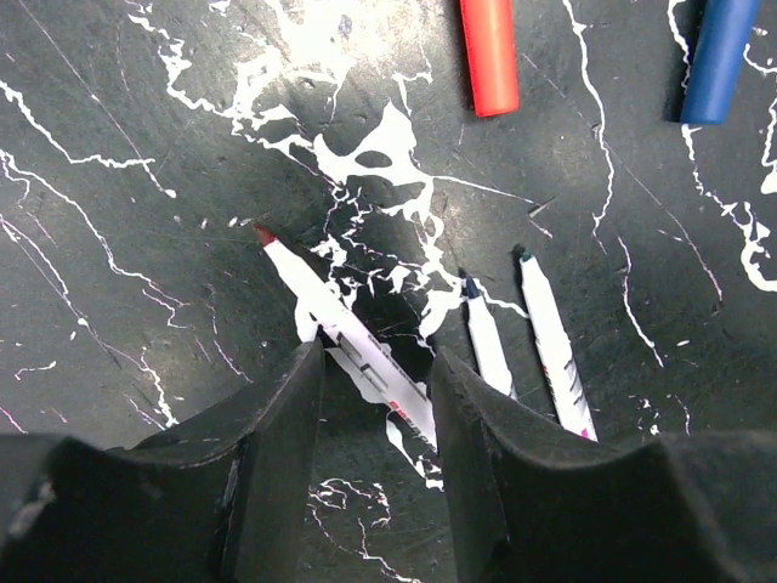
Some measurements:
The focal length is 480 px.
Is the arm lined up on the white pen seen at (554, 346), give or take 1 inch? Reply YES or NO.
Answer: NO
How far does the white pen seen at (554, 346) lie from the point of view of this shot (inches)? Just the number.
Answer: 5.9
